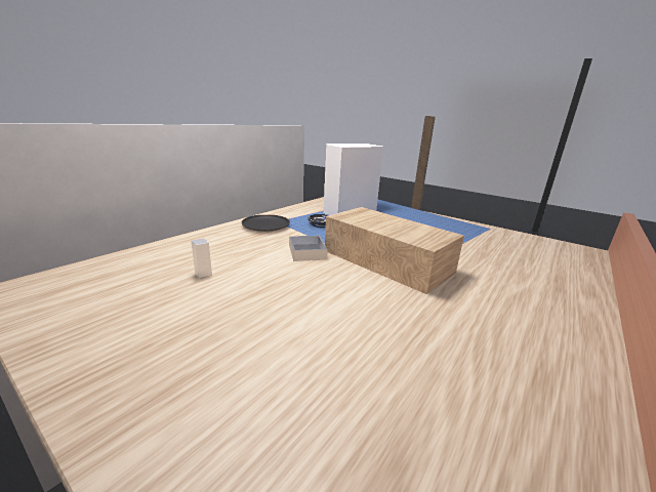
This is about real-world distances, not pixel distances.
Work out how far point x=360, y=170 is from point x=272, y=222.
300 millimeters
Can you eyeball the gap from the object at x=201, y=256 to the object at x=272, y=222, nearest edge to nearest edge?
218 millimeters
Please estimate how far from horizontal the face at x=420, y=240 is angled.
0 deg
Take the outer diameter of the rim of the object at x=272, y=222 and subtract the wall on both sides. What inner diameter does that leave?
124 millimeters
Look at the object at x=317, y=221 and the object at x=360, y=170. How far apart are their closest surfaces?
31 millimeters
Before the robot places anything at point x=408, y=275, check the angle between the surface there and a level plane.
90 deg
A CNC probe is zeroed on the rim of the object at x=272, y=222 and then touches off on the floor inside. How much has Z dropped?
11 millimeters
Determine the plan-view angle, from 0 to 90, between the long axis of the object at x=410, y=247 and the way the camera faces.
47 deg
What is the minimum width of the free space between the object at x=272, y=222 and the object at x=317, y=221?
51 millimeters
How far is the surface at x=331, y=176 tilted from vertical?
0 deg
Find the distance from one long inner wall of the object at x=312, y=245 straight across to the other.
65 millimeters
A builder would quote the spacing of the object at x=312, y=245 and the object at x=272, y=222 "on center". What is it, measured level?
208 millimeters
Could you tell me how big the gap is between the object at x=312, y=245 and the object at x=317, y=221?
111 millimeters
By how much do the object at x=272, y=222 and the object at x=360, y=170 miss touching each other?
146 millimeters
